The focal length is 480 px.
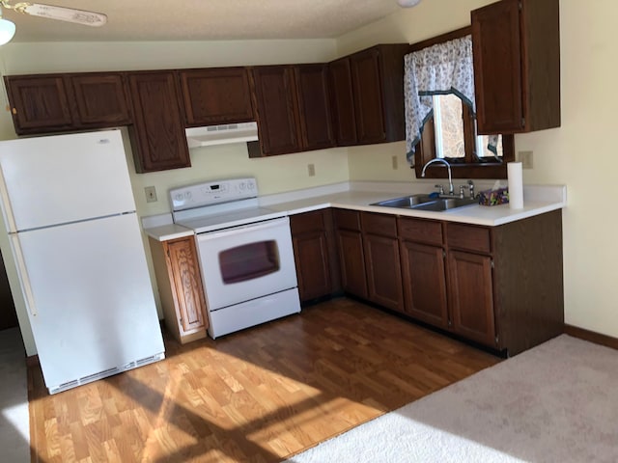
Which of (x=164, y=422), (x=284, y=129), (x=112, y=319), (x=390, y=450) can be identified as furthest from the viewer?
(x=284, y=129)

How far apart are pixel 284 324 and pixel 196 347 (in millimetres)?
725

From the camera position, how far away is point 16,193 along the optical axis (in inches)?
117

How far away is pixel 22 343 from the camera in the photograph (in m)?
4.19

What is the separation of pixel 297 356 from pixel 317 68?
2.54 meters

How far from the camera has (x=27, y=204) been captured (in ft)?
9.87

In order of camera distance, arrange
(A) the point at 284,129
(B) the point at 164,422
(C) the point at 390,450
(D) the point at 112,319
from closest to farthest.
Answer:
(C) the point at 390,450 → (B) the point at 164,422 → (D) the point at 112,319 → (A) the point at 284,129

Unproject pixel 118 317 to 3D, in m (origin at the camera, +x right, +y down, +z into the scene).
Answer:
(-1.35, 0.61, 3.36)

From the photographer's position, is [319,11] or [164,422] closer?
[164,422]

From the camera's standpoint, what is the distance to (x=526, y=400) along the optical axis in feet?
8.15

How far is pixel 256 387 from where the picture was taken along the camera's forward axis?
2986 millimetres

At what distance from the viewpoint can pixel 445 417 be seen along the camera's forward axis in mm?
2428

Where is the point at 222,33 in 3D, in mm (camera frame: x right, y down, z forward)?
(-708, -1625, 3902)

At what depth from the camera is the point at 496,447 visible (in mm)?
2162

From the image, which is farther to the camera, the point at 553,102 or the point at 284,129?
the point at 284,129

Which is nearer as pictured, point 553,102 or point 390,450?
point 390,450

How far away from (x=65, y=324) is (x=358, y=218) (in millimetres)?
2298

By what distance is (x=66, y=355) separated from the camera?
324 centimetres

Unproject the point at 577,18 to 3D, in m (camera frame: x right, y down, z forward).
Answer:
(1.53, -1.21, 2.72)

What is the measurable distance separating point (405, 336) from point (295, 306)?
3.43ft

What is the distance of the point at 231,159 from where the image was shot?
4305 mm

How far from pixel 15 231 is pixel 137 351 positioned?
116 cm

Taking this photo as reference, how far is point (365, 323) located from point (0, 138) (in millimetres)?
3050
